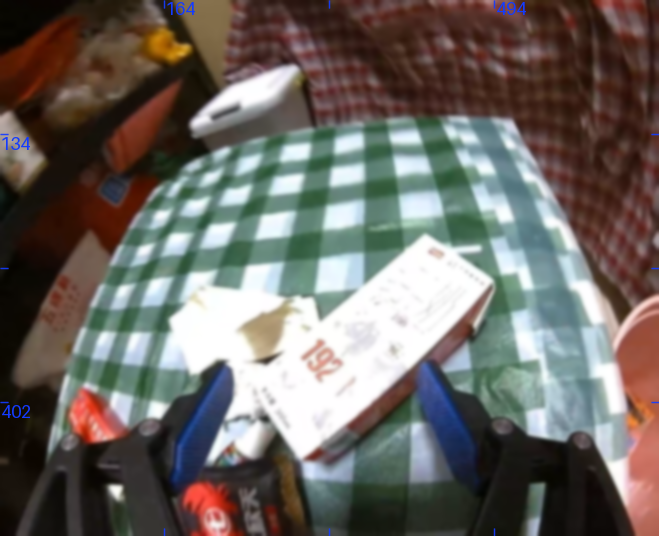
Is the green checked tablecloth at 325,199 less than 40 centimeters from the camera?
Yes.
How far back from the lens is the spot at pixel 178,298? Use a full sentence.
Along the camera's viewing axis, the spot at pixel 178,298 is 24 centimeters out.
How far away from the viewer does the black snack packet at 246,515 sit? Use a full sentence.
From the viewpoint of this photo, the black snack packet at 246,515 is 11 centimeters away.
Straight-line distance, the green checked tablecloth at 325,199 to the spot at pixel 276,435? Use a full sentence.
A string stretched from the green checked tablecloth at 325,199 to the spot at pixel 276,435 would measure 19 centimeters.
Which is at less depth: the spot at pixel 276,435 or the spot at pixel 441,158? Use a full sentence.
Measured from the camera, the closer of the spot at pixel 276,435 and the spot at pixel 441,158 is the spot at pixel 276,435.
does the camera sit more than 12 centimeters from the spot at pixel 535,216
Yes.
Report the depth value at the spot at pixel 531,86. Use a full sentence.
In this image, the depth of the spot at pixel 531,86 is roughly 35 centimeters.
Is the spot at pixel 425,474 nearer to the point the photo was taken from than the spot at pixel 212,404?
No.
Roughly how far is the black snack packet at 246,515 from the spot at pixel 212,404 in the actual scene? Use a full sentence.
The actual distance between the black snack packet at 246,515 and the spot at pixel 212,404 is close to 8 centimeters.
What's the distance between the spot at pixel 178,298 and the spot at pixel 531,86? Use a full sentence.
From the spot at pixel 178,298 to the spot at pixel 531,86 it is 58 centimeters.
